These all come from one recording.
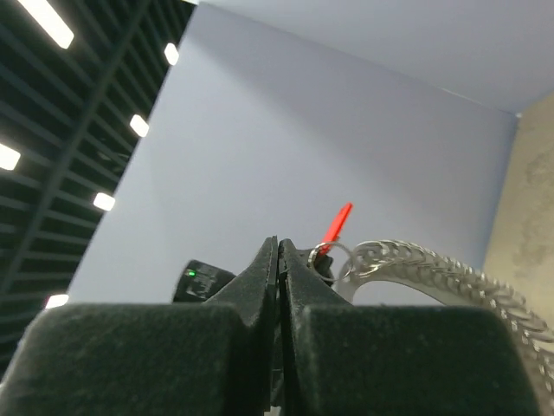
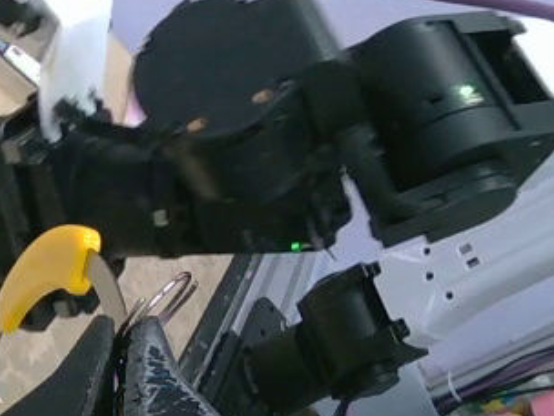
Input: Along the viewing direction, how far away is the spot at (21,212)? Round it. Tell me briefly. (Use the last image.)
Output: Roughly 29 cm from the viewpoint.
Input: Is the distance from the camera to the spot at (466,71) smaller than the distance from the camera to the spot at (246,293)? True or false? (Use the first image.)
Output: false
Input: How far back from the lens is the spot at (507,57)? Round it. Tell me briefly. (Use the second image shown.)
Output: 28 cm or so.
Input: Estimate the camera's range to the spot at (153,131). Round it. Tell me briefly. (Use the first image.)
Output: It's 87 cm away.
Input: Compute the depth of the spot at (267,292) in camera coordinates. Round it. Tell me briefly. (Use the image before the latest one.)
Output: 9 cm.
